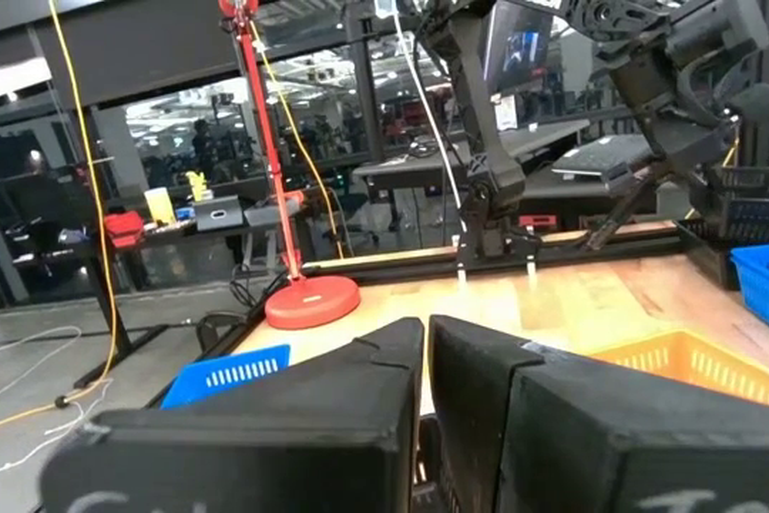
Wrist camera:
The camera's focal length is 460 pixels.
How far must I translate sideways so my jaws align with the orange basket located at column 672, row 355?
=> right 22.9 centimetres
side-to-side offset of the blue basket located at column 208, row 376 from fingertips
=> left 18.9 centimetres
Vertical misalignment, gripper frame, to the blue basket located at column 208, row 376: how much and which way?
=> down 21.9 centimetres
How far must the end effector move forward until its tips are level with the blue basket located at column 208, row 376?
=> 30.7 centimetres
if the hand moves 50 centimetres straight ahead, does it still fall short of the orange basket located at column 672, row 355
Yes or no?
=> no
